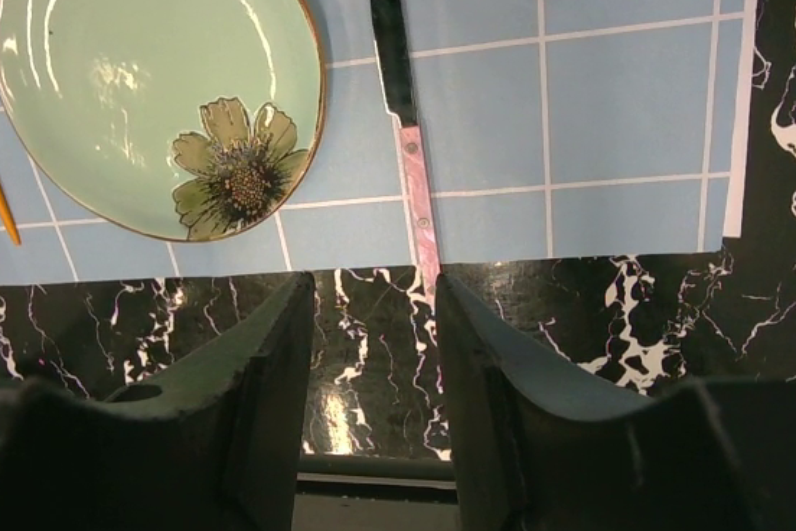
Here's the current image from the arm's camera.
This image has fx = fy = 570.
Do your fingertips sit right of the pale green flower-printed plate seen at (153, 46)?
Yes
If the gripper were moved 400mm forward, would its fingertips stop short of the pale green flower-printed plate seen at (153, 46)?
No
